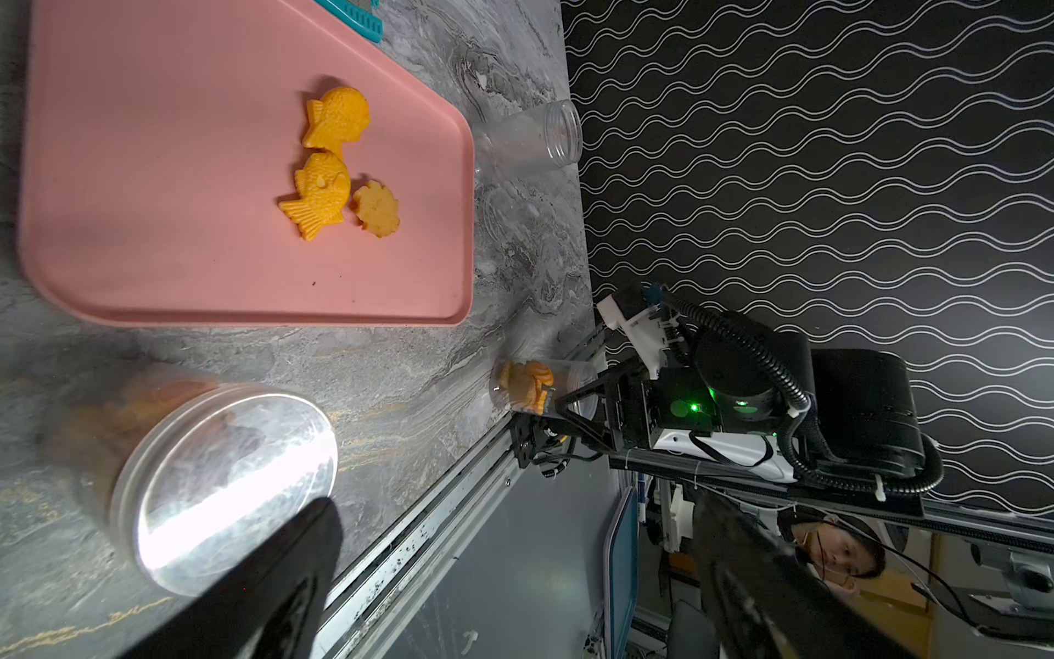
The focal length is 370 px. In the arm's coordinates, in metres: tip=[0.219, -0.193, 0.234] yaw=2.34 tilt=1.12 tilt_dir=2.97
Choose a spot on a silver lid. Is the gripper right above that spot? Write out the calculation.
Silver lid: at (229, 484)
Where the gripper would land: (519, 520)
Error right in the picture ≈ -0.025 m
Error up in the picture ≈ -0.001 m
Picture right, in the arm's axes = (cos(yaw), sin(yaw)) = (cos(2.34), sin(2.34)) = (-0.696, 0.718)
Picture up, in the arm's axes = (-sin(yaw), cos(yaw)) = (-0.718, -0.696)
Move = error right · picture right + error up · picture up = -0.025 · (-0.696, 0.718) + (-0.001) · (-0.718, -0.696) = (0.018, -0.017) m
Target = tip + move = (0.219, -0.193) + (0.018, -0.017) = (0.237, -0.210) m
Distance to move = √(0.018² + (-0.017)²) = 0.025 m
Lined up (within 0.02 m)? 0.025 ≥ 0.02, so no
